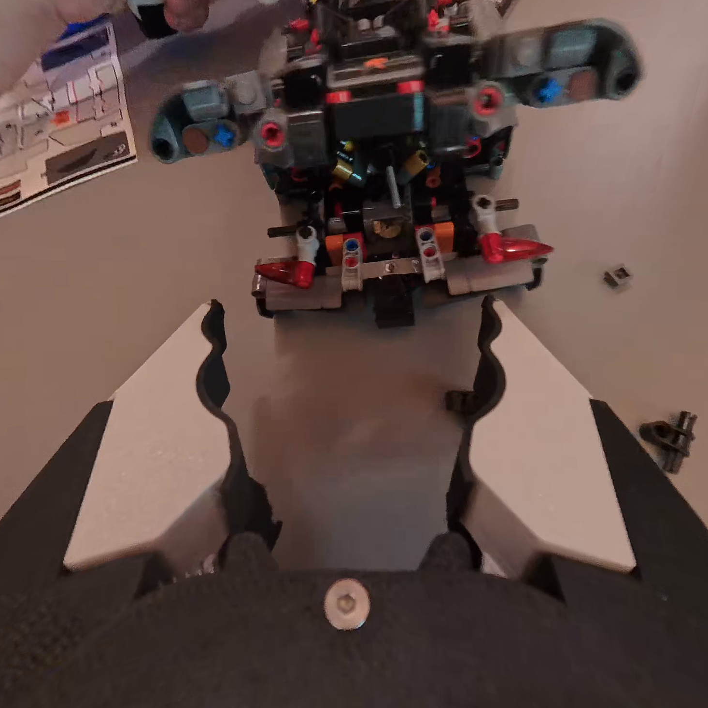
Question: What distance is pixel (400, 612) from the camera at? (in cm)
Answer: Approx. 5.1 centimetres

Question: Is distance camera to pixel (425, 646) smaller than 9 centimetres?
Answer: Yep

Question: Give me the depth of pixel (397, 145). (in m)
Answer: Approx. 0.132 metres

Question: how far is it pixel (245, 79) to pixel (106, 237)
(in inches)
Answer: Approx. 6.0 inches

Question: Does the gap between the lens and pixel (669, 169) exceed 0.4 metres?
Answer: Nope

